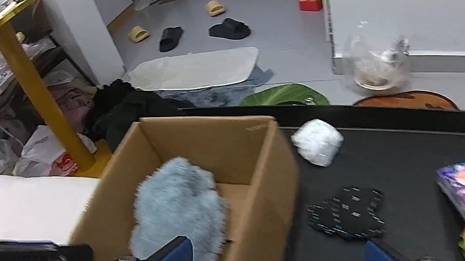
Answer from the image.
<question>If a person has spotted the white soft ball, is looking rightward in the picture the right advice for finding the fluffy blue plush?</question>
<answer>no</answer>
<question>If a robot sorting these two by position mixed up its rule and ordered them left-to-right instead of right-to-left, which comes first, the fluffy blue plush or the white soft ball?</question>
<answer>the fluffy blue plush</answer>
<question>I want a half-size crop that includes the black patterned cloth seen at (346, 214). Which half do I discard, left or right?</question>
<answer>left</answer>
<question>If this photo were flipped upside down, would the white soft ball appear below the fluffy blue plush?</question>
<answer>yes</answer>
